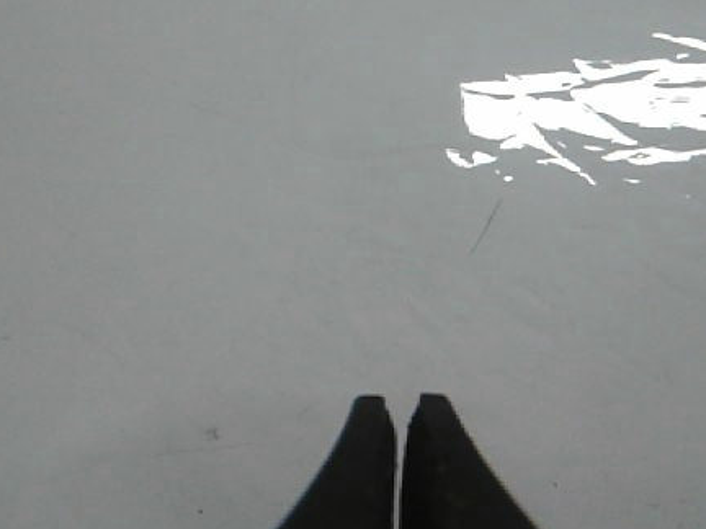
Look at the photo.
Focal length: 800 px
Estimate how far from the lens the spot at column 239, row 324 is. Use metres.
about 0.217 m

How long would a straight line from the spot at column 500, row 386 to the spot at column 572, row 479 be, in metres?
about 0.027 m

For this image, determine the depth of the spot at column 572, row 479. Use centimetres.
about 18.8 cm

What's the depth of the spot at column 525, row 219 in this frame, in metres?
about 0.214 m

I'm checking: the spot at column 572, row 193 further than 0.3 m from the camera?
no

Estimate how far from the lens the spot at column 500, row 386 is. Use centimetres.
about 20.0 cm

